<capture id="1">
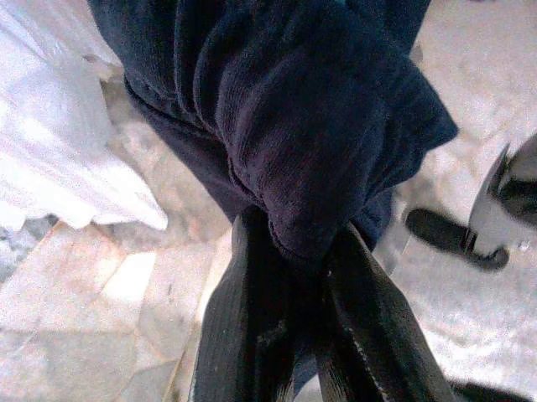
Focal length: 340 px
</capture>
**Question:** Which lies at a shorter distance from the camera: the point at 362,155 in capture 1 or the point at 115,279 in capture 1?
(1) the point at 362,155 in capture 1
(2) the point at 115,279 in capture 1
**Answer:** (1) the point at 362,155 in capture 1

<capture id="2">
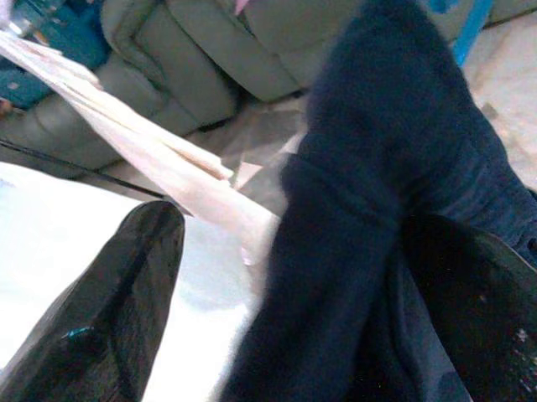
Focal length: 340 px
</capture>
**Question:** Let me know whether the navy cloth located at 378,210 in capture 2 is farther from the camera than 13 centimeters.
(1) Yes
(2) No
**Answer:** (2) No

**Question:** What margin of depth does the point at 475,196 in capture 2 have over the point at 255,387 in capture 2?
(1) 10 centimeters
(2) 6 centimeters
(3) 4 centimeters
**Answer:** (3) 4 centimeters

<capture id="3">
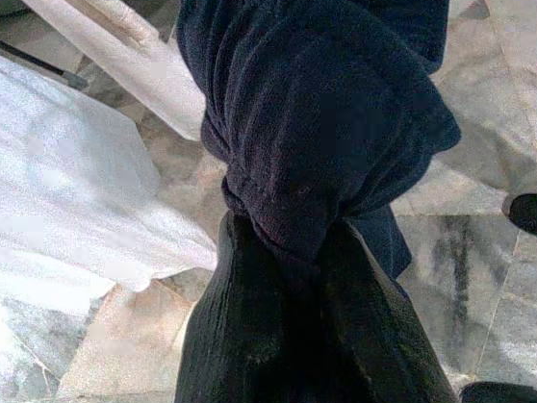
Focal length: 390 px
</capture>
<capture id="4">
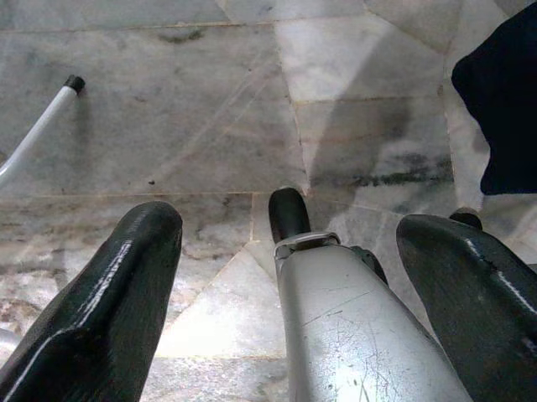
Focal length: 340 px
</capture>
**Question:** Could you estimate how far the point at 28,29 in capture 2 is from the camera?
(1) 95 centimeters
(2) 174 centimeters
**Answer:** (1) 95 centimeters

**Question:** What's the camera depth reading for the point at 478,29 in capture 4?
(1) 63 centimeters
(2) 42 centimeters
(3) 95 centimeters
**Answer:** (1) 63 centimeters

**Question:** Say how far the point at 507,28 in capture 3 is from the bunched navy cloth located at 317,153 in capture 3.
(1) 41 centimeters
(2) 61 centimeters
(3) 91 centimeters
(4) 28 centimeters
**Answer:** (3) 91 centimeters

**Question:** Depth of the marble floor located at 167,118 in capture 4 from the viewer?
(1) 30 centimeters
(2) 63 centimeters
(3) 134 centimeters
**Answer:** (2) 63 centimeters

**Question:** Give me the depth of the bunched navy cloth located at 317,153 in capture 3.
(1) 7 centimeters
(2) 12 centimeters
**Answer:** (1) 7 centimeters

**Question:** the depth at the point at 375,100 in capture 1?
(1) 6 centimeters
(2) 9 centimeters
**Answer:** (1) 6 centimeters

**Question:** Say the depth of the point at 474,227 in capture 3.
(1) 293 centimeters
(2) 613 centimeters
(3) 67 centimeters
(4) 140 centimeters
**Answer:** (3) 67 centimeters

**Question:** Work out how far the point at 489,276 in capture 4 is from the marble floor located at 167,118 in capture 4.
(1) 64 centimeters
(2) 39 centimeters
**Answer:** (1) 64 centimeters

